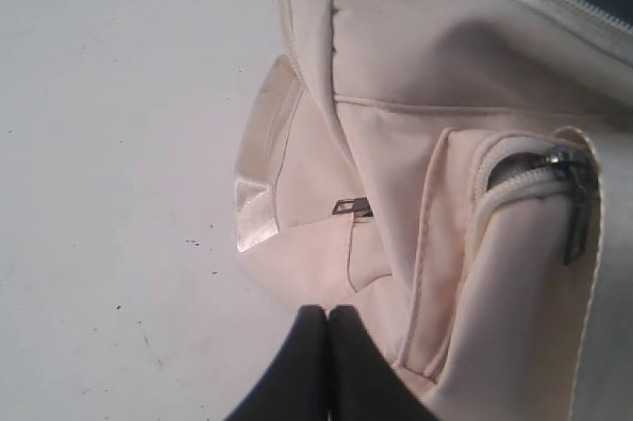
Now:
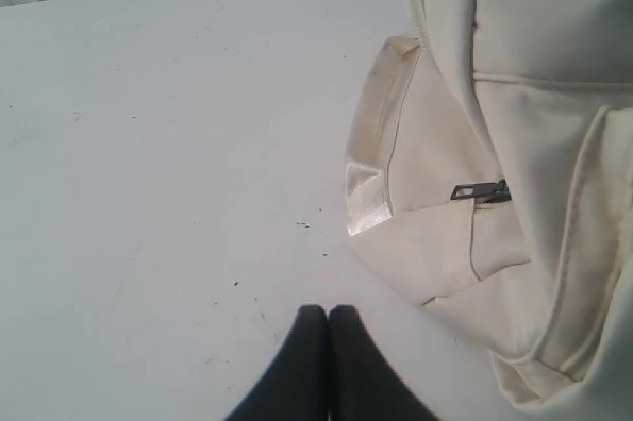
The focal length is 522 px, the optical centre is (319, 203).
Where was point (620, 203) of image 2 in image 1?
[463, 217]
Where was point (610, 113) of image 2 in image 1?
[451, 134]
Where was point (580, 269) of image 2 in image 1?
[432, 279]
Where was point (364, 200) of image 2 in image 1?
[253, 216]
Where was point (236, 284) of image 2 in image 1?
[119, 307]
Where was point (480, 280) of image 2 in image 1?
[356, 291]
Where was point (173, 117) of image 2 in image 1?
[56, 132]
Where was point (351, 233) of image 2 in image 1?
[241, 249]
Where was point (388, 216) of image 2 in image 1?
[275, 231]
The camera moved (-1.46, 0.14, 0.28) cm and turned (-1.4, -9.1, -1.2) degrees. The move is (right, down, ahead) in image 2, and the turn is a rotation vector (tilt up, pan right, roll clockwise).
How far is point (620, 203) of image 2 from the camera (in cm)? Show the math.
Same point in image 1: (463, 217)
Lens distortion: small
Without the rotation = (463, 217) rotated by (1.4, 9.1, 1.2) degrees = (557, 209)
Disparity in x = 557 - 620 = -63 px
Pixels from centre = 557 - 319 = 238 px
Depth = (focal length * move right - pixels from centre * move ahead) / disparity = (522 * (-1.46) - 238 * 0.28) / (-63) = (-762.12 - 66.64) / (-63) = -828.76 / (-63) = 13.2 cm
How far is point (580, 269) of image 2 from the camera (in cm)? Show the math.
Same point in image 1: (432, 279)
Lens distortion: small
Without the rotation = (432, 279) rotated by (1.4, 9.1, 1.2) degrees = (521, 273)
Disparity in x = 521 - 580 = -59 px
Pixels from centre = 521 - 319 = 202 px
Depth = (focal length * move right - pixels from centre * move ahead) / disparity = (522 * (-1.46) - 202 * 0.28) / (-59) = (-762.12 - 56.56) / (-59) = -818.68 / (-59) = 13.9 cm
